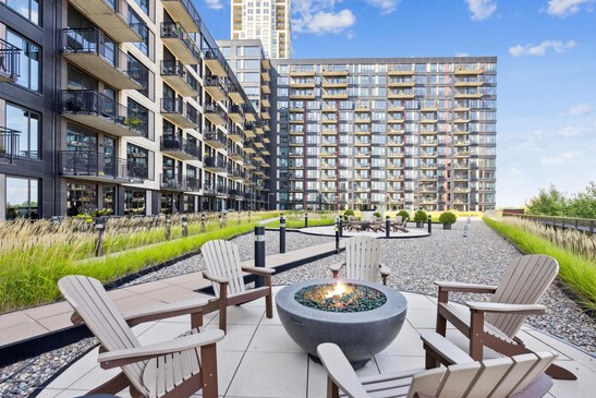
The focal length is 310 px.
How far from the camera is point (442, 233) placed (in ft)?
62.1

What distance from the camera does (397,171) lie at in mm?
62357

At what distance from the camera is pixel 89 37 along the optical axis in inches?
638

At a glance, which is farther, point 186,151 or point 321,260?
point 186,151

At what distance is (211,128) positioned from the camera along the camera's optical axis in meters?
34.7

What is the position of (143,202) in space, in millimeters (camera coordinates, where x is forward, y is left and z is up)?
(21490, 10489, -248)

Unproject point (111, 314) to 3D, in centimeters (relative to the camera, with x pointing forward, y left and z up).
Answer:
(228, 136, -85)

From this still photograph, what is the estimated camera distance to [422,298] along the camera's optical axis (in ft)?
17.0

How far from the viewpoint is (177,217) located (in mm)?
13346

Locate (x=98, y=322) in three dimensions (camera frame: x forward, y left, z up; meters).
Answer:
(2.04, 1.30, -0.81)

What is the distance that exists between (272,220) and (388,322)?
26.3 metres

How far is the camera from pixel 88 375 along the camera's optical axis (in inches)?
110

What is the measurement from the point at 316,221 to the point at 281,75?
160 ft

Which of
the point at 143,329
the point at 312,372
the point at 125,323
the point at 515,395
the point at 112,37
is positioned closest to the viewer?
the point at 515,395

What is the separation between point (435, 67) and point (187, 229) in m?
65.3

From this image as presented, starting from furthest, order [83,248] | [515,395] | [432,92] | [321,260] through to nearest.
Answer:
[432,92] → [321,260] → [83,248] → [515,395]

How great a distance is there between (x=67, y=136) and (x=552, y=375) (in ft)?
61.4

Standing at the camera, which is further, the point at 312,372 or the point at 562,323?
the point at 562,323

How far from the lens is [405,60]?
63.6 meters

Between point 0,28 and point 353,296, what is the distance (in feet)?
53.4

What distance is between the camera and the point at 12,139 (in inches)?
464

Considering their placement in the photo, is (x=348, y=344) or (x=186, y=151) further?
(x=186, y=151)

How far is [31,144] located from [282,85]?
5632cm
